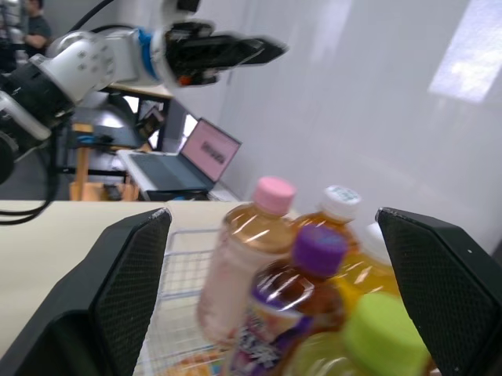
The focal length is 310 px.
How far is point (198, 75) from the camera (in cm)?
34.9
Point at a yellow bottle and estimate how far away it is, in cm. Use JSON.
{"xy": [340, 201], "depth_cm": 26.1}
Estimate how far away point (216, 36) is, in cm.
32.5
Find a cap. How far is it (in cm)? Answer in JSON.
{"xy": [319, 248], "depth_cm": 17.8}
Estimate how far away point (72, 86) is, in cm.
31.6
